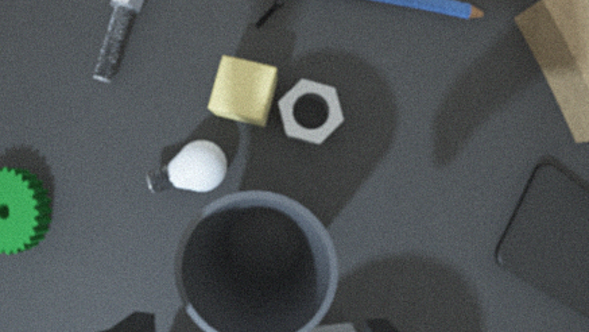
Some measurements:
If I'm looking through this camera, how far away is the cup at (256, 270)?
Options: 6 inches | 10 inches | 16 inches
10 inches
Checking: how far is the point at (570, 47) from my camera right now?
Options: 9 inches | 5 inches
9 inches
I want to know how far the gear at (22, 205) is from the camera.
Options: 9 inches | 6 inches
9 inches
i need the depth for the bolt at (268, 12)
Options: 18 inches | 32 inches | 58 inches | 10 inches
10 inches
distance camera the bulb at (190, 169)
Options: 3 inches | 15 inches | 9 inches | 5 inches
9 inches
What's the z-distance of the nut at (317, 95) from the camera?
Options: 2 inches | 10 inches | 5 inches | 1 inch
10 inches
